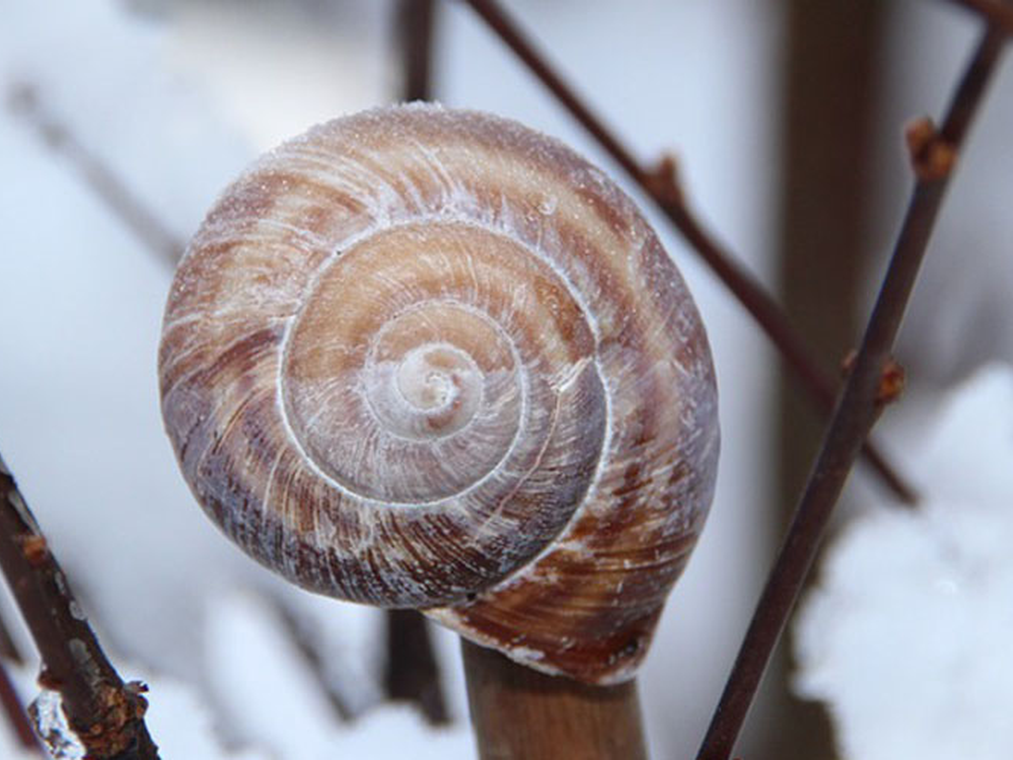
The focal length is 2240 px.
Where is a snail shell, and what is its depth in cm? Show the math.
Pixel: (444, 385)
Endpoints: (231, 189), (663, 587)
Size in pixels = sqrt((663 - 231)^2 + (587 - 189)^2) = 587 px
Actual size ≈ 3.5 cm
Distance from the camera = focal length * actual size / size in pixels = 2240 * 3.5 / 587 = 13.4 cm
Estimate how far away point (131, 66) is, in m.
0.19
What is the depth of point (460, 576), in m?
0.14
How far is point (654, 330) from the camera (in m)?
0.13
